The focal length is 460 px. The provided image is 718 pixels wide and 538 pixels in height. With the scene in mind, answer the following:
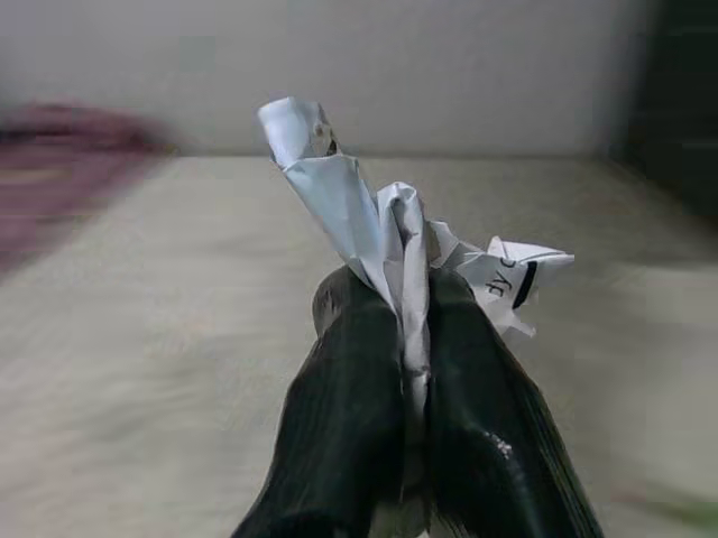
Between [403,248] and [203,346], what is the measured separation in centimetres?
60.9

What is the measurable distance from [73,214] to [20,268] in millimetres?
177

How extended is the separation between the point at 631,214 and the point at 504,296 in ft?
3.804

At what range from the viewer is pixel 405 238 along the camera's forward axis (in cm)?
7.9

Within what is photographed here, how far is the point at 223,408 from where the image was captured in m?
0.545

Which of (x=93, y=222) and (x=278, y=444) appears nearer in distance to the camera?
(x=278, y=444)

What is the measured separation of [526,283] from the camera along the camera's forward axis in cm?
9.9

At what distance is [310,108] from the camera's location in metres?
0.098

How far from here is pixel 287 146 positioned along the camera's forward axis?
89 mm

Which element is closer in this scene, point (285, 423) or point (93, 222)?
point (285, 423)

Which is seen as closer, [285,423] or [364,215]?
[285,423]

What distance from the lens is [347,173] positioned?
8.5 cm

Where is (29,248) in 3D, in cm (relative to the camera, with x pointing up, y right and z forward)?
(3.3, -60.5, 84.4)

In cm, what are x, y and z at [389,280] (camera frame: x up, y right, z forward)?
(-0.2, 0.5, 7.5)

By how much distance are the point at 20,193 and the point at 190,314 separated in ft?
1.854

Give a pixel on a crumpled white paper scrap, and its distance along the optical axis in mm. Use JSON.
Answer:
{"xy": [381, 225], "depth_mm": 80}

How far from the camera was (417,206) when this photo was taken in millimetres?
81

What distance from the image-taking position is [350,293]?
0.076 m
